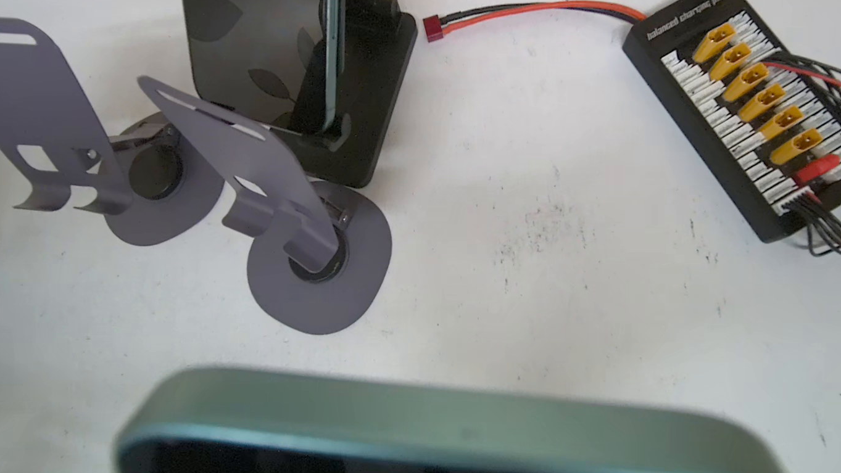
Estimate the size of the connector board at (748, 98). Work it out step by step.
True span ≈ 14.0 cm
Endpoints: (677, 0), (828, 208)
Span in pixels = √((828 - 677)² + (208 - 0)²) = 257 px
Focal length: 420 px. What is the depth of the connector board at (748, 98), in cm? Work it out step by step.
Distance = focal length × true span / span in pixels = 420 × 14.0 / 257 = 22.9 cm
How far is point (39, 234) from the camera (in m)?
0.273
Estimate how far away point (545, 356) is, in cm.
22.9
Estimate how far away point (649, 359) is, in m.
0.224
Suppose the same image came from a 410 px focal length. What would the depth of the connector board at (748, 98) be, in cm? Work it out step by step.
Distance = focal length × true span / span in pixels = 410 × 14.0 / 257 = 22.3 cm
